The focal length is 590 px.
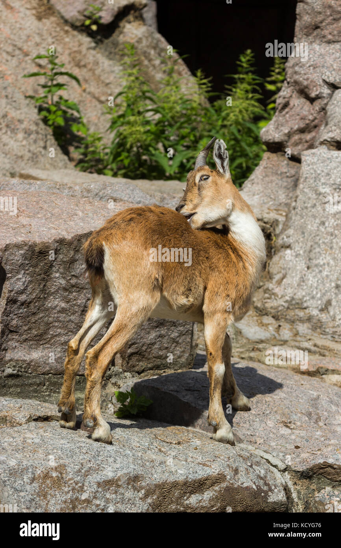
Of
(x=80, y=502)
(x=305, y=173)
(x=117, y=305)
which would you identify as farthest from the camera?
(x=305, y=173)

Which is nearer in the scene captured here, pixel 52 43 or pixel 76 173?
pixel 76 173

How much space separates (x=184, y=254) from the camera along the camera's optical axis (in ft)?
17.4

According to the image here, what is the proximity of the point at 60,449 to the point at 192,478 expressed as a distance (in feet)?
3.41

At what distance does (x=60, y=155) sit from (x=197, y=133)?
8.86 ft

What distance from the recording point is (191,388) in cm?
630

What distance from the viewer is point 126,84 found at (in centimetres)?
1257

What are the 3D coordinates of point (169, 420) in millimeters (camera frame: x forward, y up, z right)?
(6105, -1505, -14)

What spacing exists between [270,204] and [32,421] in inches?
237

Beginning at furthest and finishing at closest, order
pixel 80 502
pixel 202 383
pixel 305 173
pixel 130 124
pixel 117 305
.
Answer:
pixel 130 124
pixel 305 173
pixel 202 383
pixel 117 305
pixel 80 502

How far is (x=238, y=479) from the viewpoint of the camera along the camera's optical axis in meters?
4.77

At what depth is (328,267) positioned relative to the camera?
843cm

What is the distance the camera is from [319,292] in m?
8.38

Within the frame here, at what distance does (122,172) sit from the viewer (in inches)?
443

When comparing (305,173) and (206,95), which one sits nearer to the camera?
(305,173)

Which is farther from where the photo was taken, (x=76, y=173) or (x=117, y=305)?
(x=76, y=173)

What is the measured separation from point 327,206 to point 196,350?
3.12 metres

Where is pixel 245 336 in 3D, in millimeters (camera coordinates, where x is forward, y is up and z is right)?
(8102, -860, 1022)

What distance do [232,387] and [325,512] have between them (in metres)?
1.50

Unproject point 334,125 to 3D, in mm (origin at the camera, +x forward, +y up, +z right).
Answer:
(9312, 2333, 2581)

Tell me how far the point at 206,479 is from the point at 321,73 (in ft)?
24.6

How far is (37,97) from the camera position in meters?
11.6

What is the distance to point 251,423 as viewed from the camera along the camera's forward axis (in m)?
5.90
